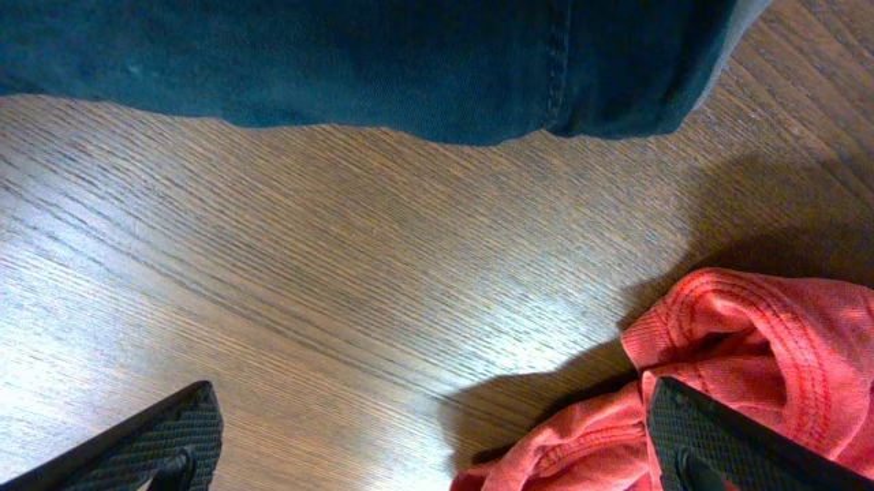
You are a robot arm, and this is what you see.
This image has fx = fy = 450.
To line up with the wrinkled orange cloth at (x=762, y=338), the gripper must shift right.
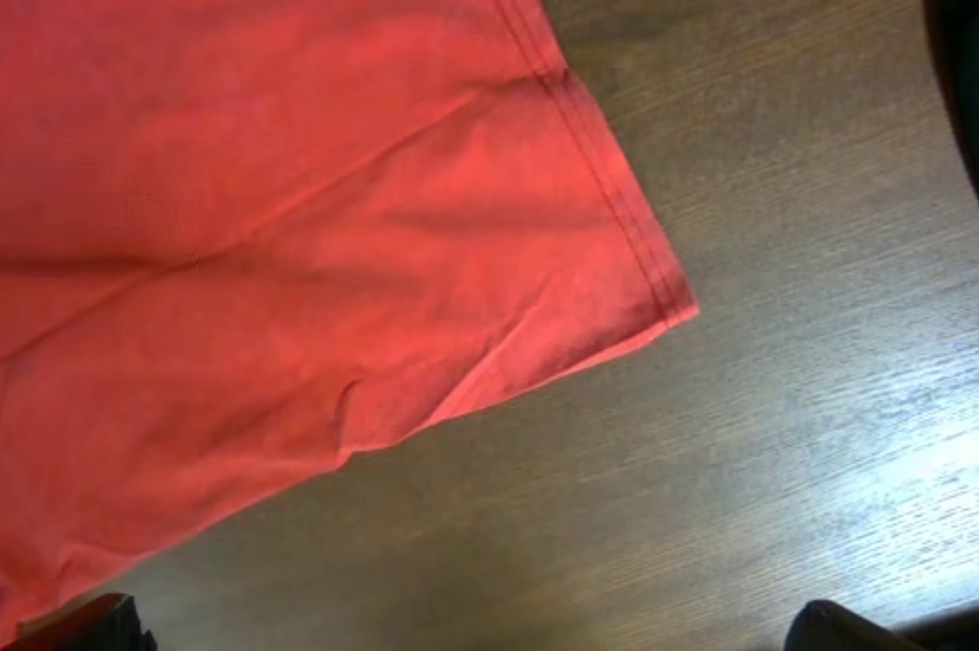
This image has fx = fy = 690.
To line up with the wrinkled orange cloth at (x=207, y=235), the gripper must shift left.
